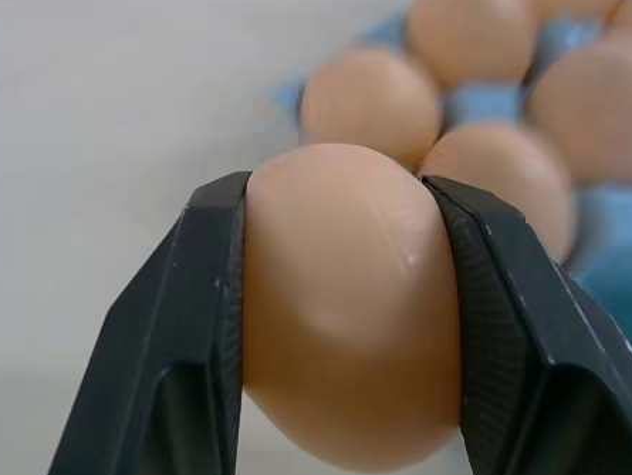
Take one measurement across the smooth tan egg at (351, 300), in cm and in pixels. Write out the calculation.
Actual size ~ 5.1 cm
Edge pixels: (351, 145), (351, 470)
Size in the image = 470 - 145 = 325 px
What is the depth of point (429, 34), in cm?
17.3
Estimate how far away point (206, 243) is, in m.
0.070
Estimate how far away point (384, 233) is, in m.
0.080
